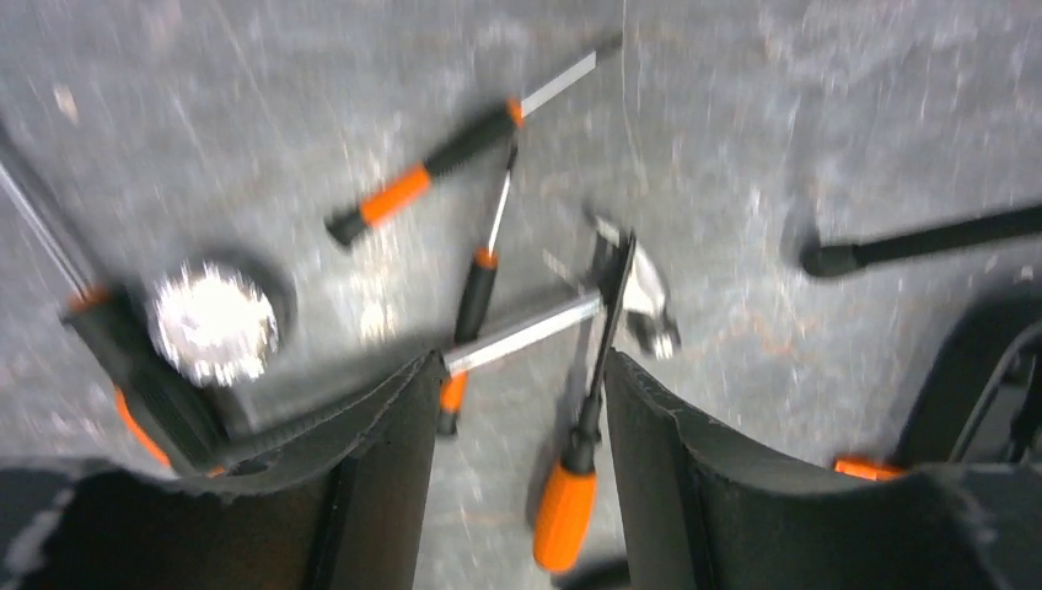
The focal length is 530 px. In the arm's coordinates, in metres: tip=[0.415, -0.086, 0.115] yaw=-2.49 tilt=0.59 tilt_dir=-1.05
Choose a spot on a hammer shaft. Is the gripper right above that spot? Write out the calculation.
Hammer shaft: at (528, 333)
Spot straight below the gripper: (504, 272)
Gap right in the image: about 0.011 m
Gap up in the image: about -0.026 m
Image right, in the arm's axes = (cos(yaw), sin(yaw)) = (cos(-2.49), sin(-2.49)) = (-0.795, -0.606)
Image up, in the arm's axes = (-sin(yaw), cos(yaw)) = (0.606, -0.795)
Move = gap right * image right + gap up * image up = 0.011 * (-0.795, -0.606) + (-0.026) * (0.606, -0.795) = (-0.025, 0.014) m
Goal = tip + move = (0.415, -0.086) + (-0.025, 0.014) = (0.390, -0.072) m
Distance to move = sqrt((-0.025)^2 + 0.014^2) = 0.029 m
Lined up (within 0.02 m)? 0.029 >= 0.02, so no
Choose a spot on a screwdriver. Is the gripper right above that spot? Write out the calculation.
Screwdriver: at (571, 504)
Spot straight below the gripper: (504, 272)
Gap right in the image: about 0.032 m
Gap up in the image: about -0.116 m
Image right, in the arm's axes = (cos(yaw), sin(yaw)) = (cos(-2.49), sin(-2.49)) = (-0.795, -0.606)
Image up, in the arm's axes = (-sin(yaw), cos(yaw)) = (0.606, -0.795)
Move = gap right * image right + gap up * image up = 0.032 * (-0.795, -0.606) + (-0.116) * (0.606, -0.795) = (-0.096, 0.073) m
Goal = tip + move = (0.415, -0.086) + (-0.096, 0.073) = (0.319, -0.013) m
Distance to move = sqrt((-0.096)^2 + 0.073^2) = 0.121 m
Lined up (within 0.02 m)? 0.121 >= 0.02, so no
